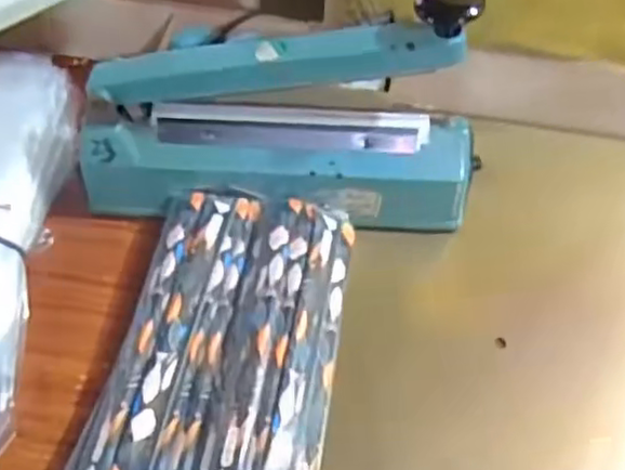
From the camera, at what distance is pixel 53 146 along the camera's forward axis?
0.60m

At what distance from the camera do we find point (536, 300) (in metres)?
0.64

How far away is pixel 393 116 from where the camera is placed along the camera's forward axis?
21.60 inches

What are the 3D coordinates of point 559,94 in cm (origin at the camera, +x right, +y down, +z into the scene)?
(22.6, -12.8, 65.6)

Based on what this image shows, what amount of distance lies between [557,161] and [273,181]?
0.26 metres

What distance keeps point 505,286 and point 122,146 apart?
1.176 ft

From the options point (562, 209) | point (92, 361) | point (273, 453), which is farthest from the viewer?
point (562, 209)

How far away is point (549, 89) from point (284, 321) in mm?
347

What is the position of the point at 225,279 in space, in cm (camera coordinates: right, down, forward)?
(-6.3, 3.2, 51.5)

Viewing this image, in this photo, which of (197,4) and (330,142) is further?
(197,4)

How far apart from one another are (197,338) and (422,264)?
0.27m

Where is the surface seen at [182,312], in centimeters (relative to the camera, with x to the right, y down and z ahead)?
(-9.0, 5.4, 49.4)

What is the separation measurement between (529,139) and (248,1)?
280mm

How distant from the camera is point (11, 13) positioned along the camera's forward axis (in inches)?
22.87

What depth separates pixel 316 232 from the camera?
0.53m

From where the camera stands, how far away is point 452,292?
2.191 feet

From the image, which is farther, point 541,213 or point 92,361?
point 541,213

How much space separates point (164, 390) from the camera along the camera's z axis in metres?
0.46

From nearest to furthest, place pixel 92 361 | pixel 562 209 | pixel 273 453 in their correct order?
pixel 273 453 → pixel 92 361 → pixel 562 209

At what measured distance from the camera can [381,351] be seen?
0.67 m

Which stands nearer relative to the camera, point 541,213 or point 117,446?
point 117,446

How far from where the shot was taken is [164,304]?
498 millimetres

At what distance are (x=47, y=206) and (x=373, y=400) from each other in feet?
1.08
